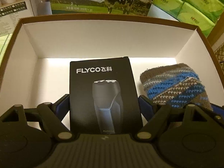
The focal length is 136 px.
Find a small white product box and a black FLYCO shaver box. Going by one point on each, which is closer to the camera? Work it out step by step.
Small white product box: at (5, 1), depth ≈ 22.8 cm
Black FLYCO shaver box: at (103, 92), depth ≈ 13.6 cm
Comparison: 13.6 < 22.8
Answer: black FLYCO shaver box
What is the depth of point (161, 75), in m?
0.188
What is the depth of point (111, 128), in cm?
11.7
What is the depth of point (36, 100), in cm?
22.7
